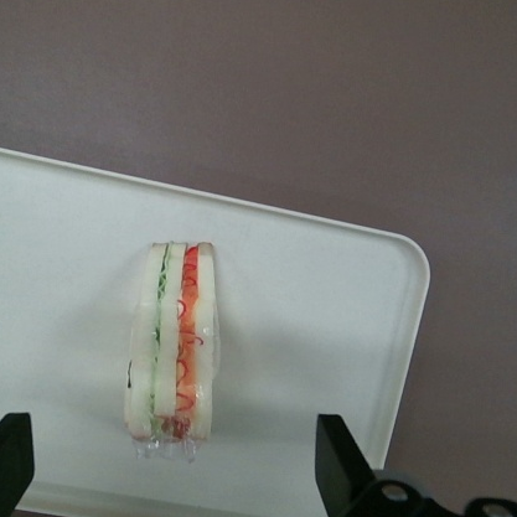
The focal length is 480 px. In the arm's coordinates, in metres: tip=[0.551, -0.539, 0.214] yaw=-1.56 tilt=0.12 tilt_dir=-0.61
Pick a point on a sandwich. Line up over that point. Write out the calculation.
Sandwich: at (175, 341)
Spot straight below the gripper: (177, 335)
Gap right in the image: about -0.001 m
Gap up in the image: about -0.003 m
Image right, in the arm's axes = (cos(yaw), sin(yaw)) = (cos(-1.56), sin(-1.56)) = (0.011, -1.000)
Image up, in the arm's axes = (-sin(yaw), cos(yaw)) = (1.000, 0.011)
Move = gap right * image right + gap up * image up = -0.001 * (0.011, -1.000) + (-0.003) * (1.000, 0.011) = (-0.003, 0.001) m
New position = tip + move = (0.551, -0.539) + (-0.003, 0.001) = (0.548, -0.538) m
Distance to move = sqrt((-0.003)^2 + 0.001^2) = 0.003 m
Already lined up (within 0.02 m)? 0.003 < 0.02, so yes
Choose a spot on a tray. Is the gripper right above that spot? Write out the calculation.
Tray: at (309, 273)
Spot straight below the gripper: (177, 335)
Gap right in the image: about 0.103 m
Gap up in the image: about 0.032 m
Image right, in the arm's axes = (cos(yaw), sin(yaw)) = (cos(-1.56), sin(-1.56)) = (0.011, -1.000)
Image up, in the arm's axes = (-sin(yaw), cos(yaw)) = (1.000, 0.011)
Move = gap right * image right + gap up * image up = 0.103 * (0.011, -1.000) + 0.032 * (1.000, 0.011) = (0.033, -0.103) m
New position = tip + move = (0.551, -0.539) + (0.033, -0.103) = (0.584, -0.642) m
Distance to move = sqrt(0.033^2 + (-0.103)^2) = 0.108 m
Lined up (within 0.02 m)? 0.108 >= 0.02, so no
